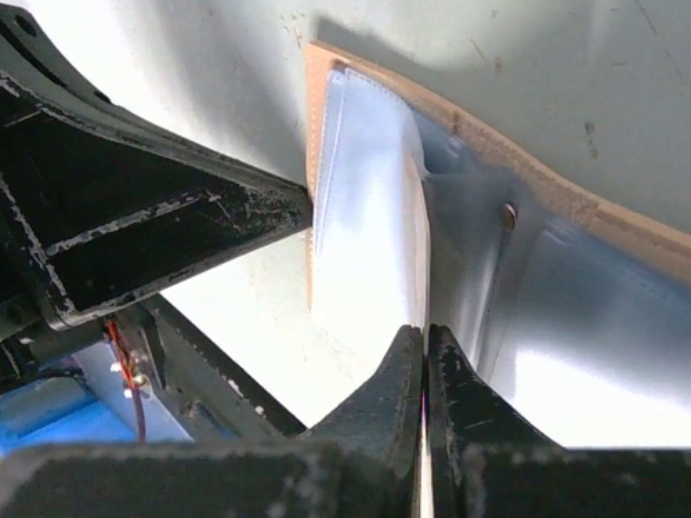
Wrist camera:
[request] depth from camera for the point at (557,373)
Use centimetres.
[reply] Depth: 14.1 cm.
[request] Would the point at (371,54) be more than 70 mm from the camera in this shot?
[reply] Yes
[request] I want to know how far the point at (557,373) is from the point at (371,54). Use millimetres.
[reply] I'd say 95 mm.
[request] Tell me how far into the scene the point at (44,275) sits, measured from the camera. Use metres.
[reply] Depth: 0.189 m.
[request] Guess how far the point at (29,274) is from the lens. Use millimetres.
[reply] Roughly 189 mm.
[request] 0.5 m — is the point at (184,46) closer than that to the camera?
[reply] Yes
